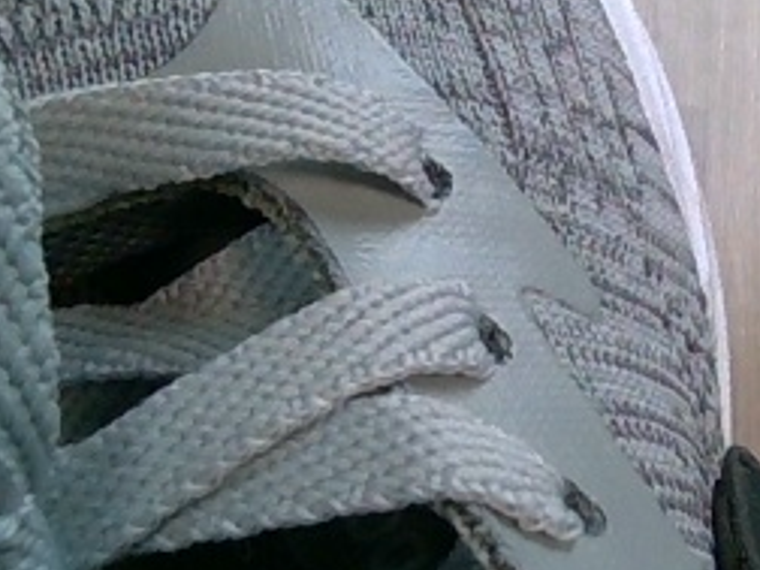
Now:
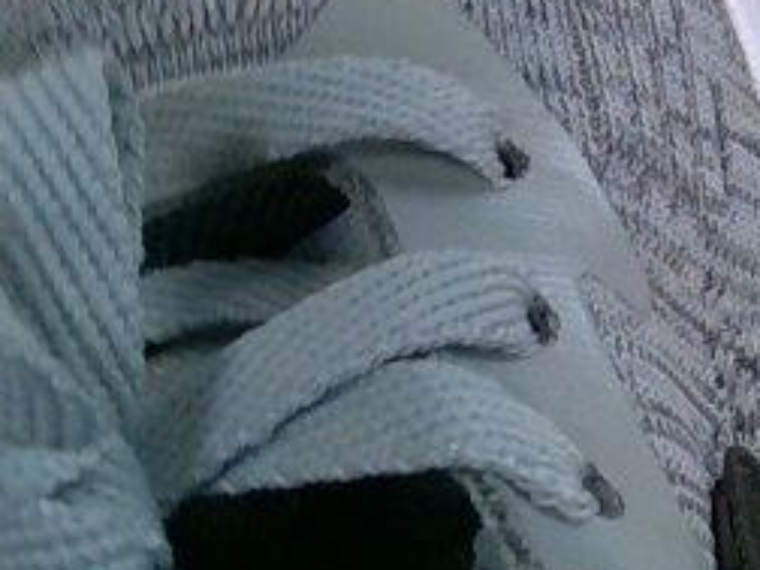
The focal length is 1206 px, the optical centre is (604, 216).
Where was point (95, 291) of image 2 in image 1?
on the gripper
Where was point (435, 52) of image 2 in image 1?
moved
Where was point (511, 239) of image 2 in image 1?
moved
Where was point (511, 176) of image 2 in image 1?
moved
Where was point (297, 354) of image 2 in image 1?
moved
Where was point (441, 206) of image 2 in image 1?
moved
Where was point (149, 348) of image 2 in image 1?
on the gripper
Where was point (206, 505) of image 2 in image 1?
on the gripper
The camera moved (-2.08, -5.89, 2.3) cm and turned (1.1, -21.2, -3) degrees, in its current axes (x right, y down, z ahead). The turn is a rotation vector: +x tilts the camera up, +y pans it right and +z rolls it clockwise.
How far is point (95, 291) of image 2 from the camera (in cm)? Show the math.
Match in image 1: it moves with the camera, so can't triangulate
Depth ≈ 7.2 cm
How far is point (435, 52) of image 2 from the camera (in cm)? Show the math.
Match in image 1: it moved, so can't triangulate
Depth ≈ 10.2 cm
